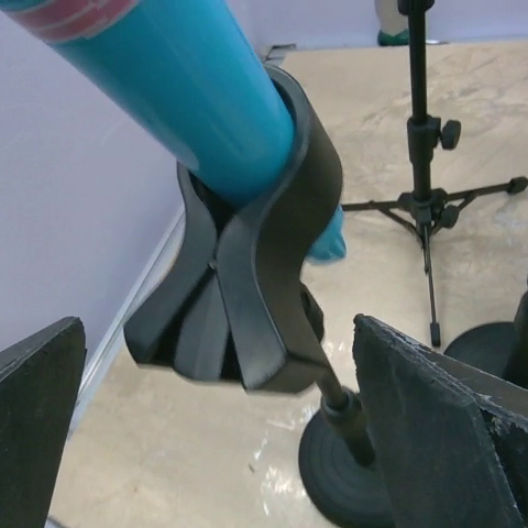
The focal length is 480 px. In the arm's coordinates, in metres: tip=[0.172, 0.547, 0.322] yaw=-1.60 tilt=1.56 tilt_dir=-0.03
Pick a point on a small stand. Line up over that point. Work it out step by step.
Small stand: pixel (435, 206)
Going straight down, the gripper lands at: (212, 354)
Error right in the image ~ 0.126 m
Error up in the image ~ 0.243 m
Image right, in the arm's axes = (cos(yaw), sin(yaw)) = (cos(-1.60), sin(-1.60)) = (-0.029, -1.000)
Image up, in the arm's axes = (-sin(yaw), cos(yaw)) = (1.000, -0.029)
Move = error right * image right + error up * image up = 0.126 * (-0.029, -1.000) + 0.243 * (1.000, -0.029) = (0.239, -0.133) m
Goal = tip + move = (0.172, 0.547) + (0.239, -0.133) = (0.411, 0.414) m
Length of the move = sqrt(0.239**2 + (-0.133)**2) = 0.274 m
Lined up already (within 0.02 m)? 0.274 >= 0.02, so no
